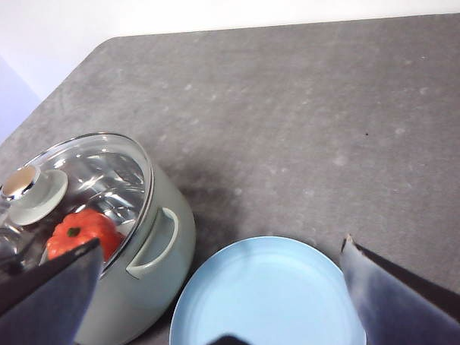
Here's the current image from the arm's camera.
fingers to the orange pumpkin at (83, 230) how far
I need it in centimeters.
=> approx. 31.4 centimeters
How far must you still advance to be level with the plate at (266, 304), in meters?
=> approx. 0.189 meters
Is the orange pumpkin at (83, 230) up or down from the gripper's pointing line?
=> down
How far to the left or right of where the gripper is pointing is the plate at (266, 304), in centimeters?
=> right: 4.9 centimeters
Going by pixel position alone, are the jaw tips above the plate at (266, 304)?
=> yes
